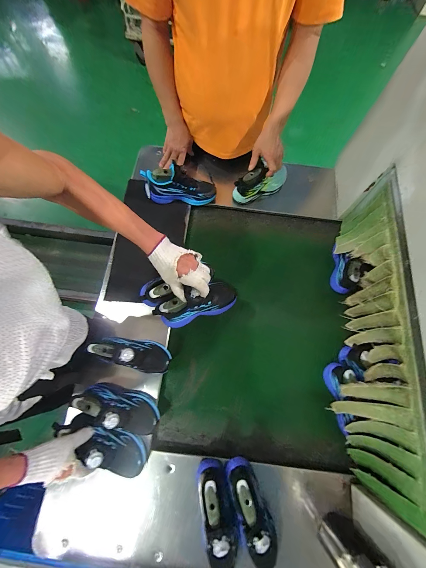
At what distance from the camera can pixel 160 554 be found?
0.531 meters

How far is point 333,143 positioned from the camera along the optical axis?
1.741 m

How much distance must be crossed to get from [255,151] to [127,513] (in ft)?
3.913

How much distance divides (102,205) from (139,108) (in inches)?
80.39

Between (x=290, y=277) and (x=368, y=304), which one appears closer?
(x=368, y=304)

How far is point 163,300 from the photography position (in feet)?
1.828

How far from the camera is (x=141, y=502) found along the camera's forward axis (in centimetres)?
73.5

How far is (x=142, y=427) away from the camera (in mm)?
565

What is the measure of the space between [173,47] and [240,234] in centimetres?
58.1

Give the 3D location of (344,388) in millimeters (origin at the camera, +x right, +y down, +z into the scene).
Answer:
(345, 275, 594)

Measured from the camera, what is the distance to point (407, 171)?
54.4cm

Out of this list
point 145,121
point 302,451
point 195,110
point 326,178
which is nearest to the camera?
point 302,451

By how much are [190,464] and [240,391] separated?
0.777 ft

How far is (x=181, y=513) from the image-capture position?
22.02 inches

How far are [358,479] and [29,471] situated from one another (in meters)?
0.740

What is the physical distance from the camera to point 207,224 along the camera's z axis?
0.884 m

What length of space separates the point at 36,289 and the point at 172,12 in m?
0.751

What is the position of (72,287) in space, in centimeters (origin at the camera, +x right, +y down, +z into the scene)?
(-71.8, 1.6, 115.5)

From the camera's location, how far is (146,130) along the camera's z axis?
1.907 meters

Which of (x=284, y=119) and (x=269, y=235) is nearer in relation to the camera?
(x=284, y=119)

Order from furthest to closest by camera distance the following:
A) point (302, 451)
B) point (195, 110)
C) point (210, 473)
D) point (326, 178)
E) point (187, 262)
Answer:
point (326, 178) > point (195, 110) > point (302, 451) > point (210, 473) > point (187, 262)

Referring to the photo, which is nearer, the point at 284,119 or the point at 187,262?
the point at 187,262

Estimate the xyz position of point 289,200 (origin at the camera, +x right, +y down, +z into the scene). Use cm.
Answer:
(32.5, -35.7, 96.0)
